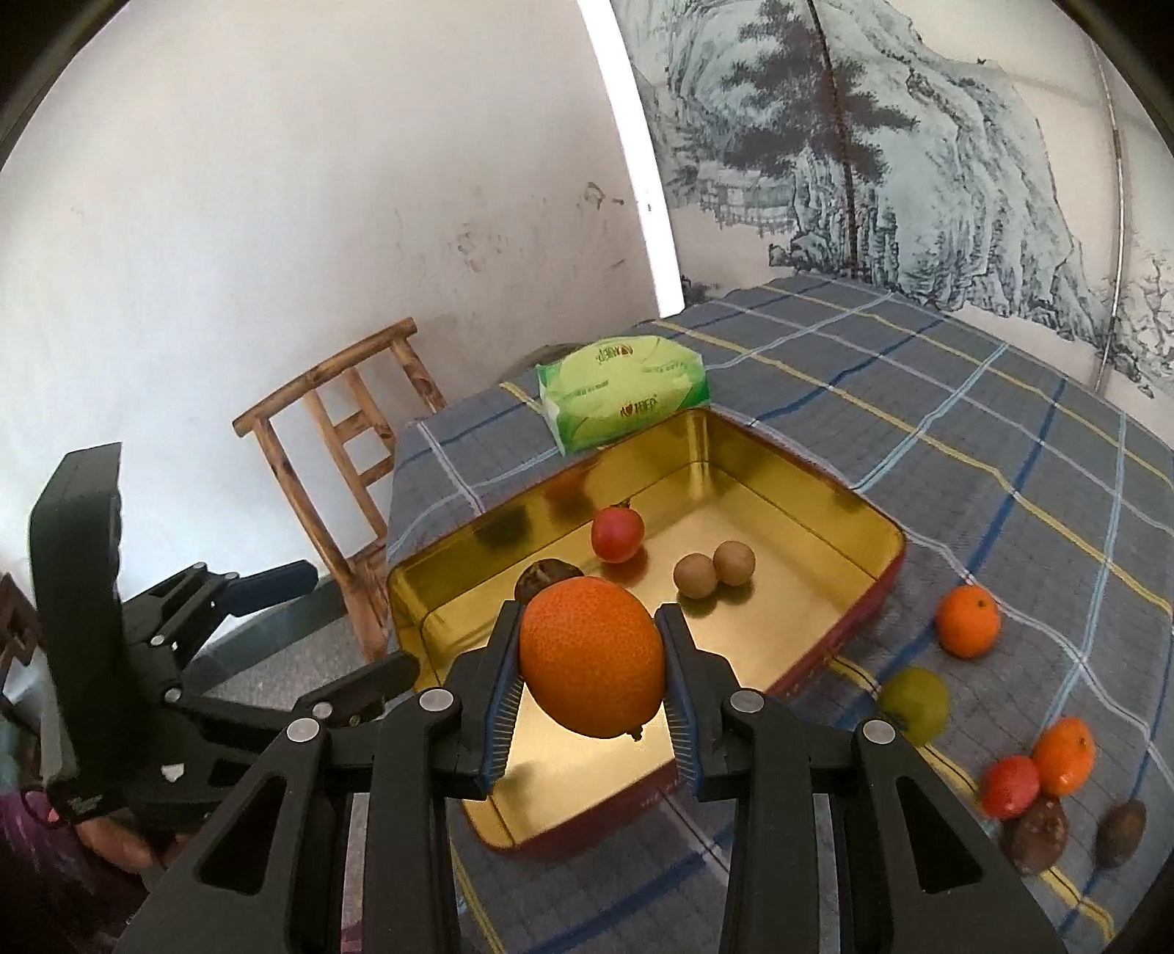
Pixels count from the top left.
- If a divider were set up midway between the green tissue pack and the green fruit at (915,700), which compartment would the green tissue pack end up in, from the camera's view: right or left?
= left
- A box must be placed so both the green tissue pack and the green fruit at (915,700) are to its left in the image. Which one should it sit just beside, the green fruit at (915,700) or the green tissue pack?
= the green fruit
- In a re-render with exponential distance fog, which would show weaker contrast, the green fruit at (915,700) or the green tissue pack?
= the green tissue pack
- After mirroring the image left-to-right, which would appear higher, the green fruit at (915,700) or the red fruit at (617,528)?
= the red fruit
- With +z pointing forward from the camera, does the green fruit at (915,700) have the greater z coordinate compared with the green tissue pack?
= no
